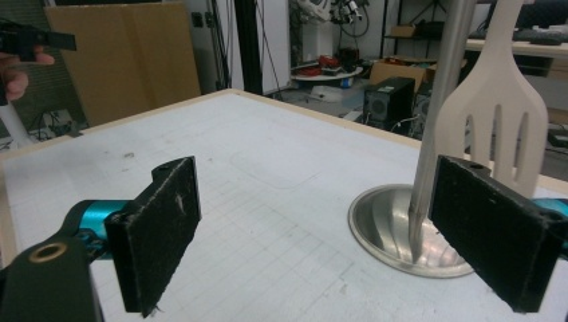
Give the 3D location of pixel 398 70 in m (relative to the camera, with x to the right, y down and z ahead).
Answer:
(0.981, -0.771, 2.487)

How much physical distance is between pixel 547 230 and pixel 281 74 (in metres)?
2.666

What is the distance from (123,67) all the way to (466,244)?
2.071 metres

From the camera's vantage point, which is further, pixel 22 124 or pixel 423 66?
pixel 423 66

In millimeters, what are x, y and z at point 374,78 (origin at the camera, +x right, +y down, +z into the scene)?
(842, -763, 2708)

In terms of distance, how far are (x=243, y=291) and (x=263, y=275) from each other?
0.024 metres

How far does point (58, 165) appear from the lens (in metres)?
0.500

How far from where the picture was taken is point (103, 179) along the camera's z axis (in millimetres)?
450

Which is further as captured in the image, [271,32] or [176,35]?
[271,32]

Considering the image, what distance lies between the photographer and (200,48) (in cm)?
225.0

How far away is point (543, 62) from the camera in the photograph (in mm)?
1666

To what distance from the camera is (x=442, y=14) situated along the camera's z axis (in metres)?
2.903

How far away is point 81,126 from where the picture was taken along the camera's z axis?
2.037 m

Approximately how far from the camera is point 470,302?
0.241m

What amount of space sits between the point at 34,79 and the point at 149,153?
2.205 metres

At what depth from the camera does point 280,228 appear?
0.331 meters

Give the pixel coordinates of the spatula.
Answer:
(500, 114)
